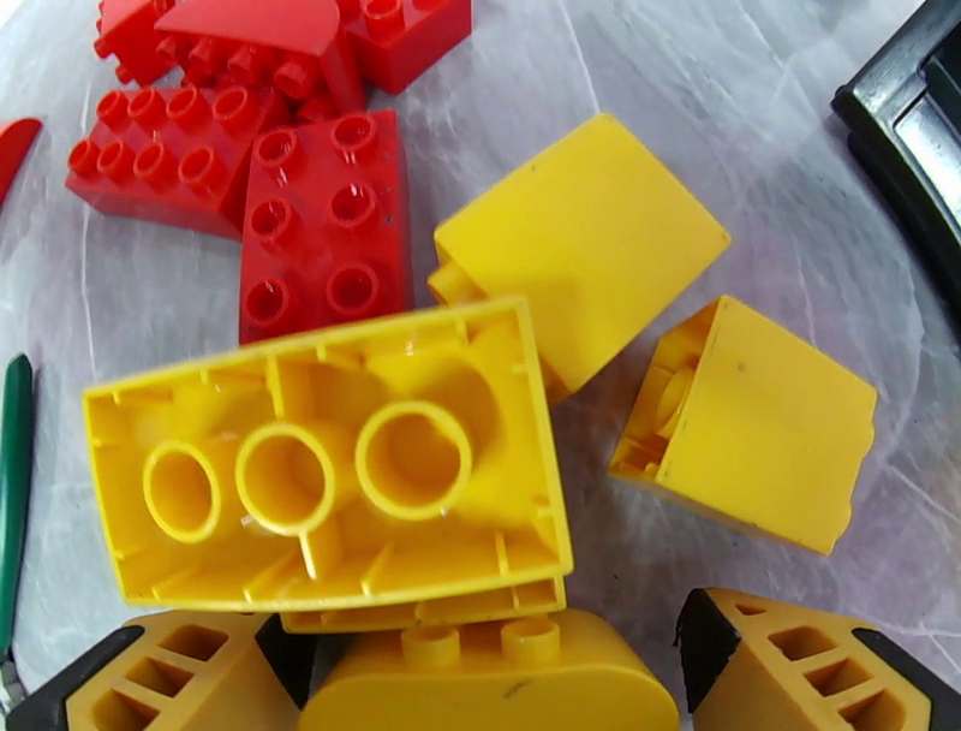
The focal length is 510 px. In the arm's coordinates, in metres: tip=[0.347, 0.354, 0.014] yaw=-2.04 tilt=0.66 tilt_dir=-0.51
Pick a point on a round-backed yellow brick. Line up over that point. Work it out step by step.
Round-backed yellow brick: at (506, 705)
Spot straight below the gripper: (504, 621)
Gap right in the picture ≈ -0.002 m
Gap up in the picture ≈ -0.005 m
Picture right, in the arm's axes = (cos(yaw), sin(yaw)) = (cos(-2.04), sin(-2.04)) = (-0.452, -0.892)
Picture up, in the arm's axes = (-sin(yaw), cos(yaw)) = (0.892, -0.452)
Move = gap right × picture right + gap up × picture up = -0.002 × (-0.452, -0.892) + (-0.005) × (0.892, -0.452) = (-0.004, 0.004) m
Target = tip + move = (0.347, 0.354) + (-0.004, 0.004) = (0.343, 0.358) m
Length of the move = √((-0.004)² + 0.004²) = 0.006 m
Lined up before the move (within 0.02 m)? 0.006 < 0.02, so yes
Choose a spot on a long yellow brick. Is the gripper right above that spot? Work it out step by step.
Long yellow brick: at (323, 482)
Spot straight below the gripper: (504, 621)
Gap right in the picture ≈ -0.025 m
Gap up in the picture ≈ 0.029 m
Picture right, in the arm's axes = (cos(yaw), sin(yaw)) = (cos(-2.04), sin(-2.04)) = (-0.452, -0.892)
Picture up, in the arm's axes = (-sin(yaw), cos(yaw)) = (0.892, -0.452)
Move = gap right × picture right + gap up × picture up = -0.025 × (-0.452, -0.892) + 0.029 × (0.892, -0.452) = (0.037, 0.009) m
Target = tip + move = (0.347, 0.354) + (0.037, 0.009) = (0.384, 0.363) m
Length of the move = √(0.037² + 0.009²) = 0.038 m
Lined up (within 0.02 m)? 0.038 ≥ 0.02, so no
